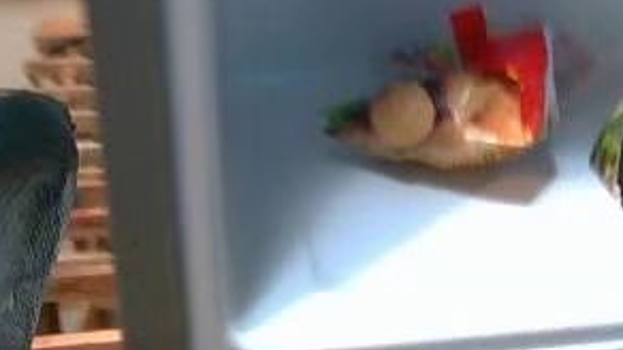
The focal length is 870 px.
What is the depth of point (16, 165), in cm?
8.2
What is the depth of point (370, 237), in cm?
36.3
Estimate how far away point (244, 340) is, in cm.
31.0
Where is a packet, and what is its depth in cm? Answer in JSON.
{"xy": [483, 101], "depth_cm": 37.8}
